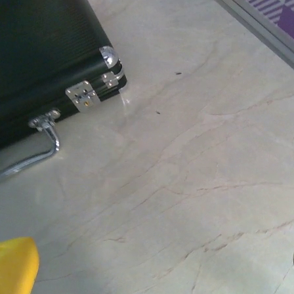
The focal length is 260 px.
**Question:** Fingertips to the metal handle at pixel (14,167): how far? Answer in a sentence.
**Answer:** The metal handle at pixel (14,167) lies roughly 25.7 cm from the fingertips.

